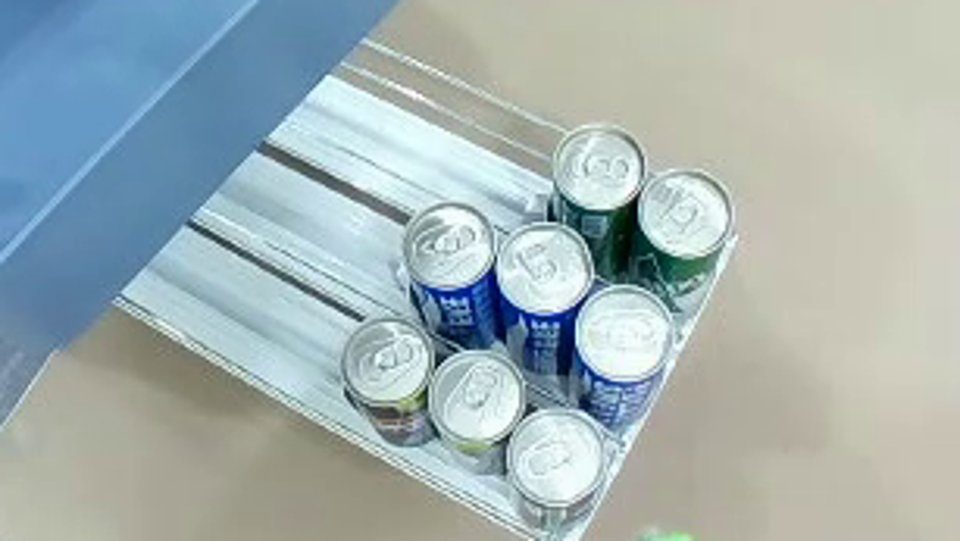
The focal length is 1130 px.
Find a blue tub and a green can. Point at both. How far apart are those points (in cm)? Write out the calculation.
Blue tub: pixel (57, 42), depth ≈ 56.2 cm
Green can: pixel (683, 204), depth ≈ 58.3 cm
Offset in the image plane ≈ 33.9 cm
Depth offset = 58.3 − 56.2 = 2.1 cm
Total distance = √(offset in the image plane² + depth offset²) = √(33.9² + 2.1²) = 34.0 cm
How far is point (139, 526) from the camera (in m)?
0.715
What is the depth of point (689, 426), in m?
0.677
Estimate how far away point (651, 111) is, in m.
0.758
